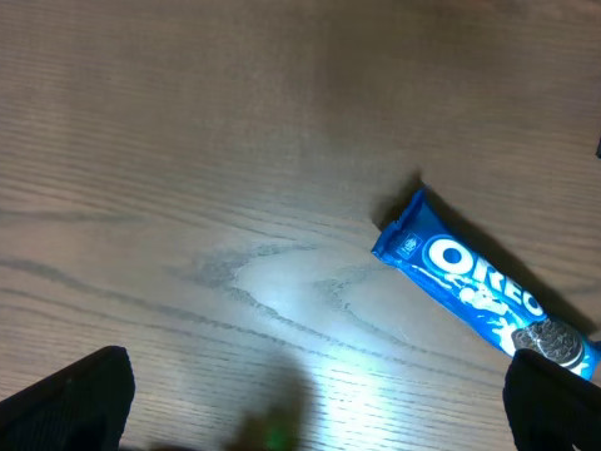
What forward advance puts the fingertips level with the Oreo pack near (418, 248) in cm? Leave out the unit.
16.2
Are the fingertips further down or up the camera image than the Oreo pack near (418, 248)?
Down.
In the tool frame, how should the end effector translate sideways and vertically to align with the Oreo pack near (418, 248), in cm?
right 6.9 and down 5.8
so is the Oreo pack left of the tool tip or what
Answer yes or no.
No.
